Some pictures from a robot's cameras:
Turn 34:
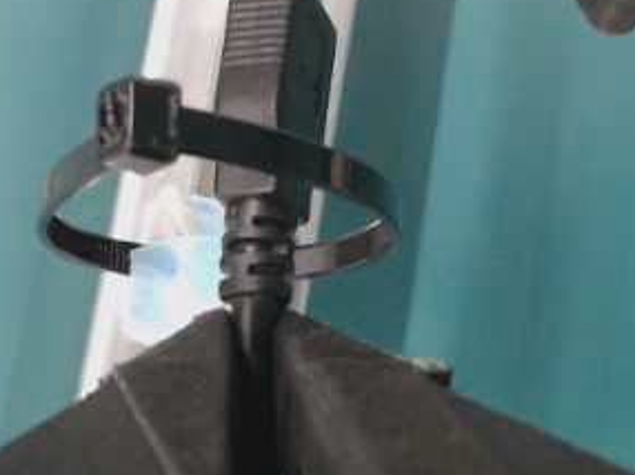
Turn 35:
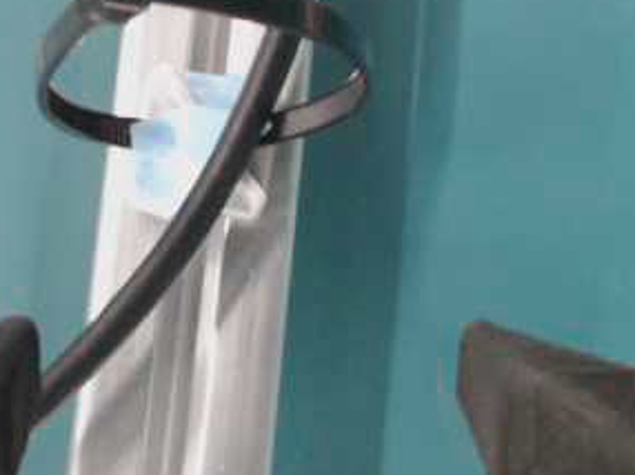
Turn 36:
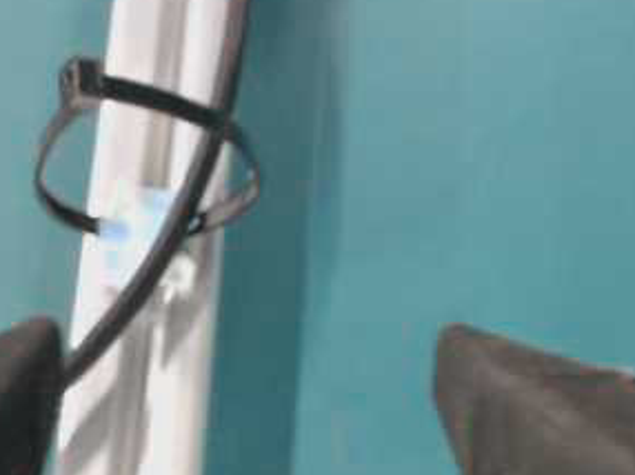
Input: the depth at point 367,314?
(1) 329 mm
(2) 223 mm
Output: (1) 329 mm
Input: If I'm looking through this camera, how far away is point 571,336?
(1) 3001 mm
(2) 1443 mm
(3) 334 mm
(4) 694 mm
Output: (3) 334 mm
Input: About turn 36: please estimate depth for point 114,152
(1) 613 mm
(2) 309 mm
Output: (2) 309 mm
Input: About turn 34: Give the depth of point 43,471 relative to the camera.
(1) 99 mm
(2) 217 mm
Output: (1) 99 mm
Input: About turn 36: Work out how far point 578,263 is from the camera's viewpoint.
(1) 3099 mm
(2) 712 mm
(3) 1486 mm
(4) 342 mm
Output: (4) 342 mm
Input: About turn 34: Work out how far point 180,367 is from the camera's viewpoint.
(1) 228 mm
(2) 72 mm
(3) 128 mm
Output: (3) 128 mm
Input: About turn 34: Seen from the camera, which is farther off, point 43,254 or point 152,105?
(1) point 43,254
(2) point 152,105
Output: (1) point 43,254
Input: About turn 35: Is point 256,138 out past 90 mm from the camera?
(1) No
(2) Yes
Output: (2) Yes
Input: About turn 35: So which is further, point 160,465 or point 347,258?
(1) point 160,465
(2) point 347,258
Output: (2) point 347,258
